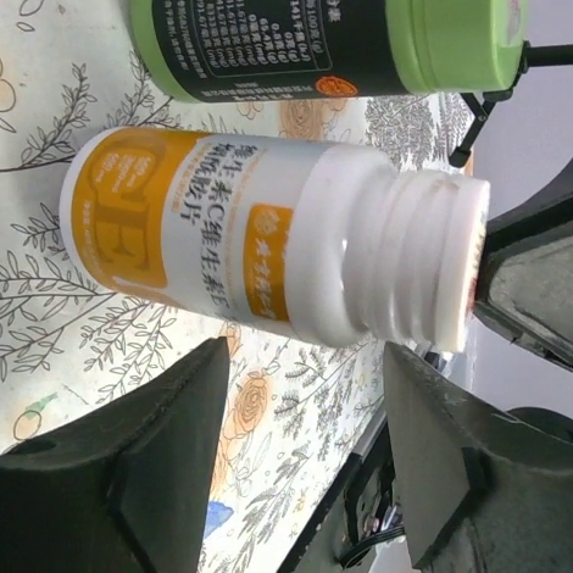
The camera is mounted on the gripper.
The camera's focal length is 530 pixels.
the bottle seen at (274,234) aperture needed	1.7 inches
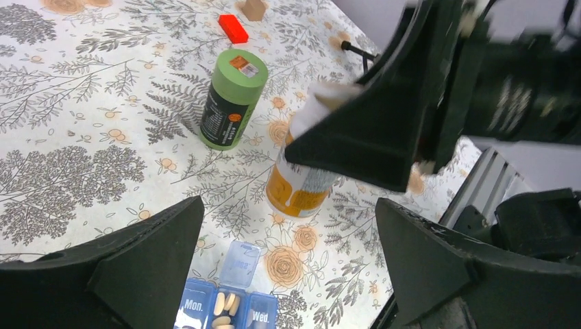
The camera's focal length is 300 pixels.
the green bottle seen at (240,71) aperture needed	1.8 inches
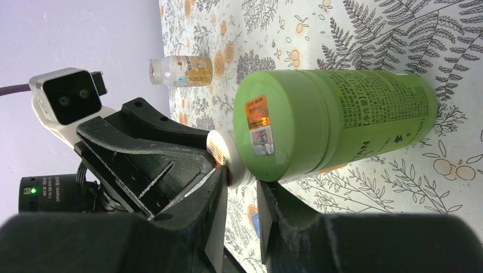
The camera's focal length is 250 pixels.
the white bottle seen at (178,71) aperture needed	1.9 inches
